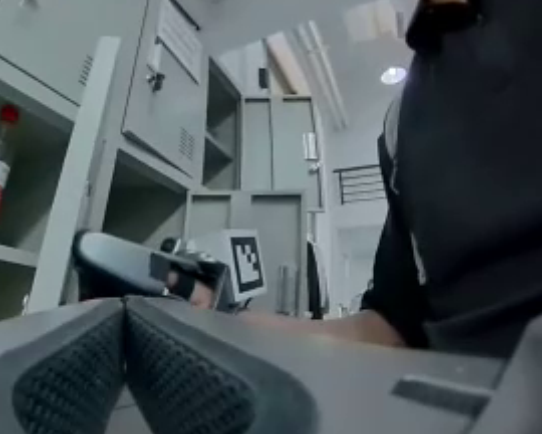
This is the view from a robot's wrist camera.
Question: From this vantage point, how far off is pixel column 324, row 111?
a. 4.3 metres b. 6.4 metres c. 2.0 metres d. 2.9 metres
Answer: b. 6.4 metres

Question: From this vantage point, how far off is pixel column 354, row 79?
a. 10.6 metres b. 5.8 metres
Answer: b. 5.8 metres

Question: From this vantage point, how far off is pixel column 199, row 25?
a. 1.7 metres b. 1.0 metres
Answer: a. 1.7 metres

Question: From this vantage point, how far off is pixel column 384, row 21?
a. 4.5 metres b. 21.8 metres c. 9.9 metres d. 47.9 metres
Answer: a. 4.5 metres

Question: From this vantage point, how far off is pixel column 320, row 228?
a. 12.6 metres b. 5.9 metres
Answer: b. 5.9 metres

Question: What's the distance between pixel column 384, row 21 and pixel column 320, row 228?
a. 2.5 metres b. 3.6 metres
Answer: b. 3.6 metres

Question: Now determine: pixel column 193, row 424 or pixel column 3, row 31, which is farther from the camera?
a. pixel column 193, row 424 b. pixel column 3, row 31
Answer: b. pixel column 3, row 31

